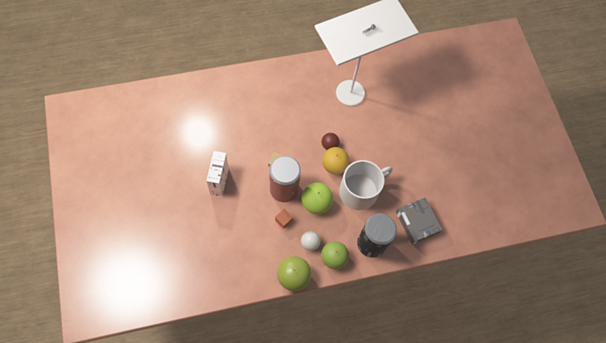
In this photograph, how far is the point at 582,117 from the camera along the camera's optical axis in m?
2.41

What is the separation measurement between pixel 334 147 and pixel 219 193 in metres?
0.28

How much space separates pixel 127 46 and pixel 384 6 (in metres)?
1.53

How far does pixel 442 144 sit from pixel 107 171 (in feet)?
2.58

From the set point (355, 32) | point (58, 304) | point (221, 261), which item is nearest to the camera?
point (355, 32)

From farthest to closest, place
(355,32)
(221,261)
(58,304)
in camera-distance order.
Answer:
(58,304) > (221,261) > (355,32)

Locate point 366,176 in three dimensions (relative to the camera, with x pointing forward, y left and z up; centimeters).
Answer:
(133.6, -14.7, -1.2)

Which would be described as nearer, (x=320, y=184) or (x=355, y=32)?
(x=355, y=32)

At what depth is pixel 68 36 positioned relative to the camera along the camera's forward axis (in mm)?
2423

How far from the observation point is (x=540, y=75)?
1472 millimetres

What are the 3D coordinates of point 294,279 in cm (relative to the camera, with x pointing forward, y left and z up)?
(117.8, 1.7, -22.0)

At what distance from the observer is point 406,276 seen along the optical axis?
6.941 ft

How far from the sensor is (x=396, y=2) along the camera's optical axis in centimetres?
120.4

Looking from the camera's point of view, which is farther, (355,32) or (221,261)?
(221,261)

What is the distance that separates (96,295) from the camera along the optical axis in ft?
3.96

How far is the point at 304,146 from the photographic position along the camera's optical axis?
1.36 metres

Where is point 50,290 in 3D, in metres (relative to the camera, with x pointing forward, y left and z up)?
(2.029, 0.891, -0.420)

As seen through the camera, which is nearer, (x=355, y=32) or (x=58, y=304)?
(x=355, y=32)

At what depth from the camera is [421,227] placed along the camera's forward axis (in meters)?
1.27

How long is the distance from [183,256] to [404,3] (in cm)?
177.8

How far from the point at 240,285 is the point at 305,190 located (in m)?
0.25

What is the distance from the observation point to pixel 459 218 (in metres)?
1.31

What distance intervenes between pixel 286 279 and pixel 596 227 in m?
0.74
